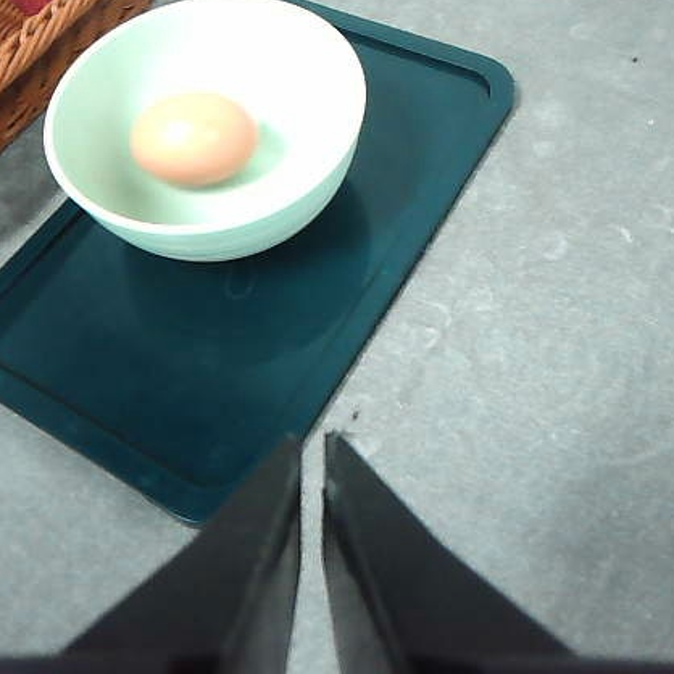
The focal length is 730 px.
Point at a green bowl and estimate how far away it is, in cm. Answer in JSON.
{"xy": [262, 52], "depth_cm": 33.6}
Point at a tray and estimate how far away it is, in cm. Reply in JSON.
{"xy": [173, 371], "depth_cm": 30.1}
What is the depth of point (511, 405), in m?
0.285
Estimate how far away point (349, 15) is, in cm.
40.3
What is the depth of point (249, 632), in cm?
7.2
